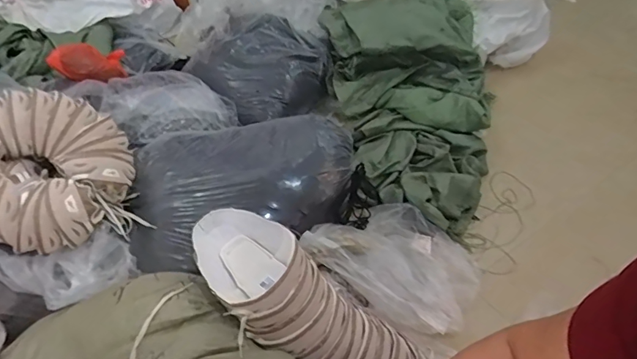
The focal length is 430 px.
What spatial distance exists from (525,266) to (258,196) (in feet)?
2.189

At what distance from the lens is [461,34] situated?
1.455m

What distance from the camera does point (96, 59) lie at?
133.2 cm

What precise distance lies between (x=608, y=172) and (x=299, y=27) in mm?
1053

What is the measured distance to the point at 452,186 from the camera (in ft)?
3.682

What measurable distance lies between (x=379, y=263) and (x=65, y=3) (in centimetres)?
154.5

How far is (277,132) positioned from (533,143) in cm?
79.9

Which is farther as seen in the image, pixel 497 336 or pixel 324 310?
pixel 324 310

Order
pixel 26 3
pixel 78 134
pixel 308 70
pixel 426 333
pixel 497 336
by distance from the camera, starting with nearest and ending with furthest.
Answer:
pixel 497 336
pixel 426 333
pixel 78 134
pixel 308 70
pixel 26 3

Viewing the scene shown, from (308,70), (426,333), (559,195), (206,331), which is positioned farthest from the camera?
(308,70)

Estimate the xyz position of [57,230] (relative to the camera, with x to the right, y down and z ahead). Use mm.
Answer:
(-544, 105, 903)

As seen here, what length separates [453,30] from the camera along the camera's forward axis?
145.7 centimetres

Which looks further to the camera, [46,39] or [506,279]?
[46,39]

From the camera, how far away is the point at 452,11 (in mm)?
1584

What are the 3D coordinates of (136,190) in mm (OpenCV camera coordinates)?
(-434, 27, 1028)

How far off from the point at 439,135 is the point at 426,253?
16.59 inches

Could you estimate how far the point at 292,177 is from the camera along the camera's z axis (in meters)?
1.045

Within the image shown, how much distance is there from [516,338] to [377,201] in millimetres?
781

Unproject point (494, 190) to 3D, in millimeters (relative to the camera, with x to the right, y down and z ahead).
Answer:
(501, 32, 1220)

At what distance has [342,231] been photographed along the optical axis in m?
1.011

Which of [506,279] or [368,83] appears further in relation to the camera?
[368,83]

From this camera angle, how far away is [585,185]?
121.3 cm

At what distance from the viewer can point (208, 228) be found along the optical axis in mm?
824
